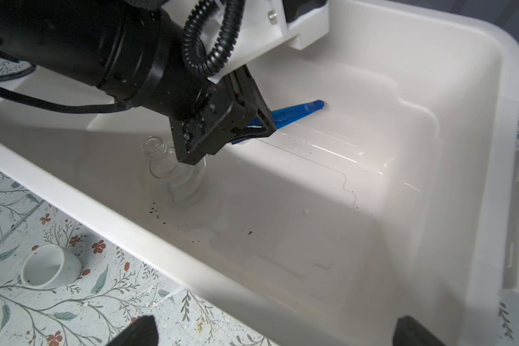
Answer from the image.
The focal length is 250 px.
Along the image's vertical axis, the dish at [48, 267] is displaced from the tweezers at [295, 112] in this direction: down.
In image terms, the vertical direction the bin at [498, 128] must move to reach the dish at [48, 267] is down.
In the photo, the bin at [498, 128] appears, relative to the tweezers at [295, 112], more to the right.
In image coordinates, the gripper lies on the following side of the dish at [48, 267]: right.
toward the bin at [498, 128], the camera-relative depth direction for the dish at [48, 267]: closer
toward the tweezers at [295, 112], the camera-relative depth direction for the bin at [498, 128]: farther
